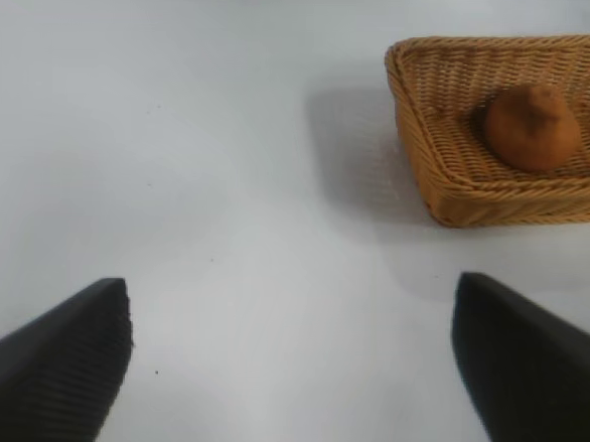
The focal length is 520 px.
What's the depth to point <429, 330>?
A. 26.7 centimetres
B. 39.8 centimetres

B.

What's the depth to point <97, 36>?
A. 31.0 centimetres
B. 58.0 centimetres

B.

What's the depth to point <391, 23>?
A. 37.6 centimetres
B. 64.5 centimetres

B.

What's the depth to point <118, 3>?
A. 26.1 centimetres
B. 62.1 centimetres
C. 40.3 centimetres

B.

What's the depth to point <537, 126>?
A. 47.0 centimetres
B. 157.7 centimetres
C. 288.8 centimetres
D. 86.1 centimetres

A.

